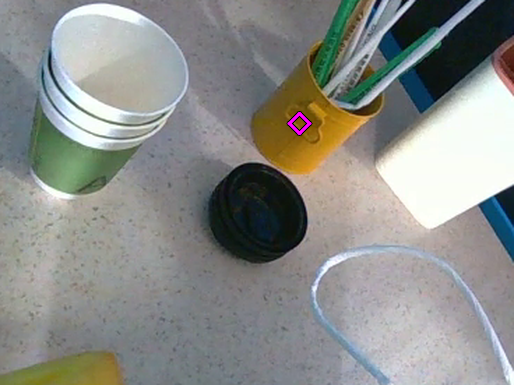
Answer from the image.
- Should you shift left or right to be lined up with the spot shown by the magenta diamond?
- left
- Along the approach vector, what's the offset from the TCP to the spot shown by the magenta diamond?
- 17.0 inches
